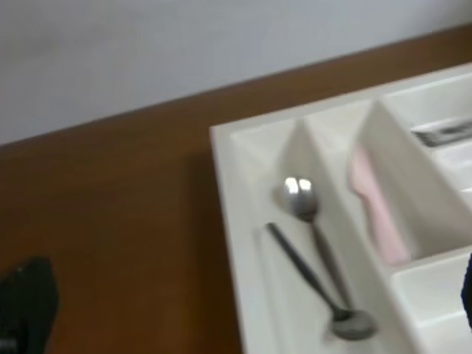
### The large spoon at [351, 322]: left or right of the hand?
Right

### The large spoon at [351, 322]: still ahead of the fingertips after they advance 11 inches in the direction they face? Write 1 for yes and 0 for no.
0

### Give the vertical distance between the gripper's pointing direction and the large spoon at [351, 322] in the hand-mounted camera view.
Down by 6.9 inches

